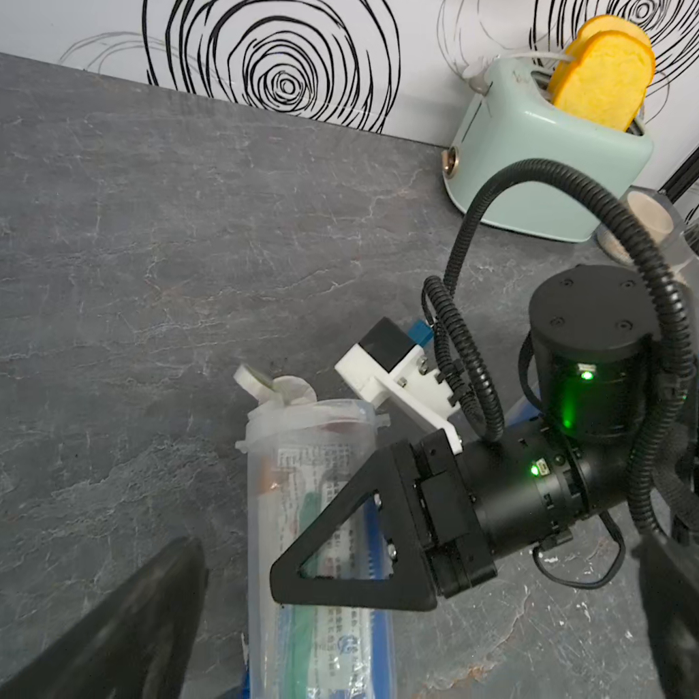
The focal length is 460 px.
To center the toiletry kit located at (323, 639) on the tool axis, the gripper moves 4.3cm left and 13.8cm down.
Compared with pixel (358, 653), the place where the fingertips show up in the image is higher.
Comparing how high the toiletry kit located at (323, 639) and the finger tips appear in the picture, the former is lower.
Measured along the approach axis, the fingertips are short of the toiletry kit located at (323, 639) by 5.8cm.
